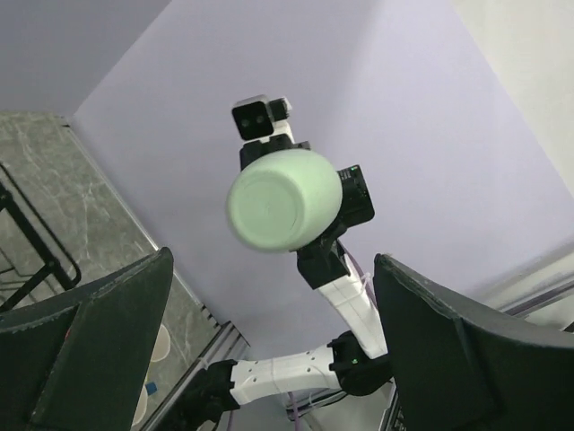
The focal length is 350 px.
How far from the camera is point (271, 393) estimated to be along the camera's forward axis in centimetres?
62.6

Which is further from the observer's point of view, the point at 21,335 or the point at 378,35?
the point at 378,35

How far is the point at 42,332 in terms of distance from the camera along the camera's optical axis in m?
0.071

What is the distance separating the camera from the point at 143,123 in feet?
2.964

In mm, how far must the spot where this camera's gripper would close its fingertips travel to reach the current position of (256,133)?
277

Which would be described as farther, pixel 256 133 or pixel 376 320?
pixel 376 320

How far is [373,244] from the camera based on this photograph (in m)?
0.857

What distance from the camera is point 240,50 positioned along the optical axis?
2.649ft

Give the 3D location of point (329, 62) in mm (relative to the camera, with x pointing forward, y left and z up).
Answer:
(774, -97, 344)

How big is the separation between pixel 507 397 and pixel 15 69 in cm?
93.4

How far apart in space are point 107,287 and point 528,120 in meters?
0.878

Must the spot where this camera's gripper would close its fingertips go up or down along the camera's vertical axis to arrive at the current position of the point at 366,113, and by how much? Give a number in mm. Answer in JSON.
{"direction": "up", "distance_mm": 251}

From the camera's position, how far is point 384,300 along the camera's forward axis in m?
0.132

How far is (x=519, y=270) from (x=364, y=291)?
512 millimetres

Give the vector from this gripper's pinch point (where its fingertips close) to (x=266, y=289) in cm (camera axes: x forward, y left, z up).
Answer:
(78.6, 4.4, -17.3)

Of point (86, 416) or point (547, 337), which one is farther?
point (86, 416)

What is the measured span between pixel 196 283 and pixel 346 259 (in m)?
0.588

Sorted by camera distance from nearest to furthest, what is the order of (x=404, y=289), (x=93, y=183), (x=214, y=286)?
(x=404, y=289)
(x=93, y=183)
(x=214, y=286)

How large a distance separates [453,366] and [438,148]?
779 mm

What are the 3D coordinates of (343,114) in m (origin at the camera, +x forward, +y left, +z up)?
(0.795, -0.132, 0.234)

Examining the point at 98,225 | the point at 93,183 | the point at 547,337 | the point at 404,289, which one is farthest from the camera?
the point at 93,183

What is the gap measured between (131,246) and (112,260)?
7.7cm

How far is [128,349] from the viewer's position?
0.109 m

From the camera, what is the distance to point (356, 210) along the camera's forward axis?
437mm

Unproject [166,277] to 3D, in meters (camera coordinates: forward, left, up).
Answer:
(0.143, 0.049, -0.024)

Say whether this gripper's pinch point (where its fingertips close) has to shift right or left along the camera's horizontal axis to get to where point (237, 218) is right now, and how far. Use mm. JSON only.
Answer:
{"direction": "left", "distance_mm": 25}

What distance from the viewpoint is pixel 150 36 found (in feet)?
2.778
